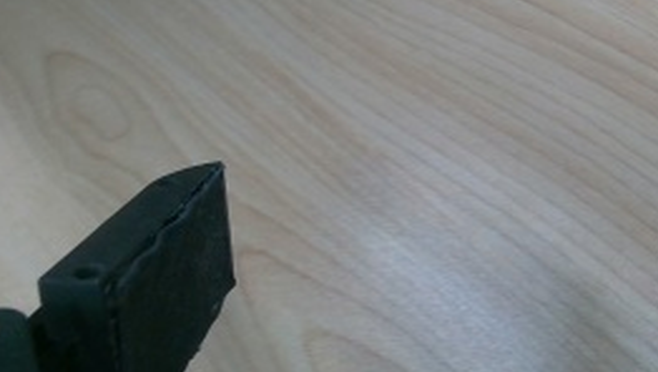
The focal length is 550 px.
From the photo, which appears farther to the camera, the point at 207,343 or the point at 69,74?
the point at 69,74

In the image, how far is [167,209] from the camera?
0.082 meters

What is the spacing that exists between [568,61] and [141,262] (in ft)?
0.434

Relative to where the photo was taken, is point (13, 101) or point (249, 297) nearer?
point (249, 297)

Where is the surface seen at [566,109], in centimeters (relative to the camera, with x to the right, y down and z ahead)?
(6.7, -2.2, 14.6)

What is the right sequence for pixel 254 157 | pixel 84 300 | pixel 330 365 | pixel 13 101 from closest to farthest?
pixel 84 300
pixel 330 365
pixel 254 157
pixel 13 101

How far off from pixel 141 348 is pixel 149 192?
2.5 cm

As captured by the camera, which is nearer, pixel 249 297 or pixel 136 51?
pixel 249 297

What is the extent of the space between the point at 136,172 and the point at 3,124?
0.158ft

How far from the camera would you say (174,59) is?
0.177m

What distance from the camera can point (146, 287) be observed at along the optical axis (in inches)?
2.86

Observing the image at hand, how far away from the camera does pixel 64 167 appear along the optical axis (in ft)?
0.541

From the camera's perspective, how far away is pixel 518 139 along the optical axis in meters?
0.144

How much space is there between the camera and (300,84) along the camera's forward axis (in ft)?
0.540

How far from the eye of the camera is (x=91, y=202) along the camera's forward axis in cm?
15.8

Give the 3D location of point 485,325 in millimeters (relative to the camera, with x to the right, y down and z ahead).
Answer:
(37, 32, 125)

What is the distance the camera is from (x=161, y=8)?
0.614 ft

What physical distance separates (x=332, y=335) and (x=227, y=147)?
0.202 ft

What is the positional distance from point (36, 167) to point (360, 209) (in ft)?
0.309

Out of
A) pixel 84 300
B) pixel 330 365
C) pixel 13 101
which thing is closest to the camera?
pixel 84 300

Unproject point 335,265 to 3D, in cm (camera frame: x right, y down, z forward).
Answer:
(0.2, 2.0, 13.8)

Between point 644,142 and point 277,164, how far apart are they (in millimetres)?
100

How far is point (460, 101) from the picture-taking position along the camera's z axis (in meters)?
0.152
